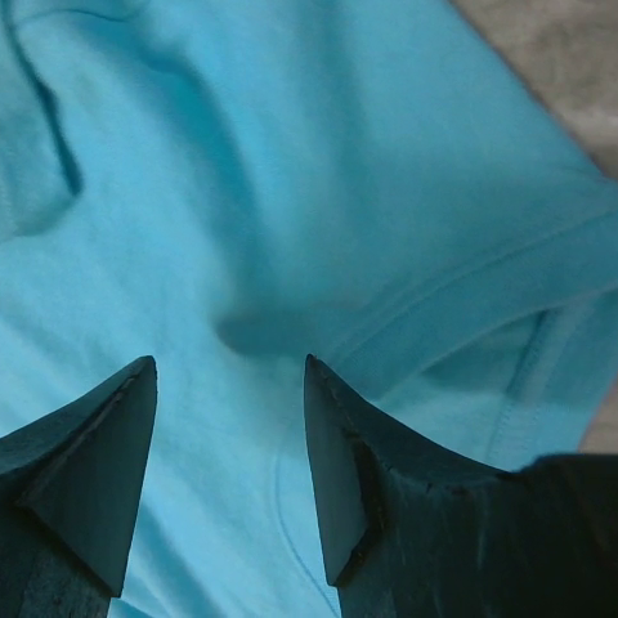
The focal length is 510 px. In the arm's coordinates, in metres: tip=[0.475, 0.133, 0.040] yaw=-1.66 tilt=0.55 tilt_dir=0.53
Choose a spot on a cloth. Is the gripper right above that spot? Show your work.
Cloth: at (331, 180)
Where the gripper would land: (251, 337)
Offset right in the image ≈ 0.023 m
Offset up in the image ≈ 0.053 m
Image right, in the arm's axes = (cos(yaw), sin(yaw)) = (cos(-1.66), sin(-1.66)) = (-0.089, -0.996)
Image up, in the arm's axes = (-sin(yaw), cos(yaw)) = (0.996, -0.089)
Move = offset right × image right + offset up × image up = 0.023 × (-0.089, -0.996) + 0.053 × (0.996, -0.089) = (0.051, -0.028) m
New position = tip + move = (0.475, 0.133) + (0.051, -0.028) = (0.526, 0.105) m
Distance to move = √(0.051² + (-0.028)²) = 0.058 m
Lined up (within 0.02 m)? 0.058 ≥ 0.02, so no
